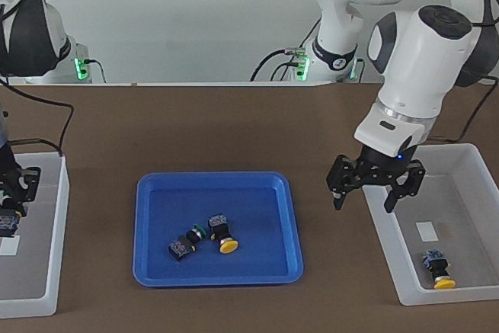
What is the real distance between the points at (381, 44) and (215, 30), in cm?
126.4
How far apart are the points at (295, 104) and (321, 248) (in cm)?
41.6
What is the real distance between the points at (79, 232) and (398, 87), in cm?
67.0
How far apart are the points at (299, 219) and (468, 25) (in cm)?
52.0
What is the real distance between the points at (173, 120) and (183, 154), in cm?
11.5
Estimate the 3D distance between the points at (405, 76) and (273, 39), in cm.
136.5
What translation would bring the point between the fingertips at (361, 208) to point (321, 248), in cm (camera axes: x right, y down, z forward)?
-2.9, 9.3, 15.6
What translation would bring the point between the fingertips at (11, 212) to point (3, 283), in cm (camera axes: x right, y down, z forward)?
-5.6, 14.5, 10.1
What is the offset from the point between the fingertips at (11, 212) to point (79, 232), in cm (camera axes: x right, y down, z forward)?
7.4, 5.4, 17.2
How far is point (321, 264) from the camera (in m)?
0.951
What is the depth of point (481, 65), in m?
0.673
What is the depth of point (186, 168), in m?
1.089
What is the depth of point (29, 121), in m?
1.164
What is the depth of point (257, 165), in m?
1.098
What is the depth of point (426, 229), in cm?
100.0
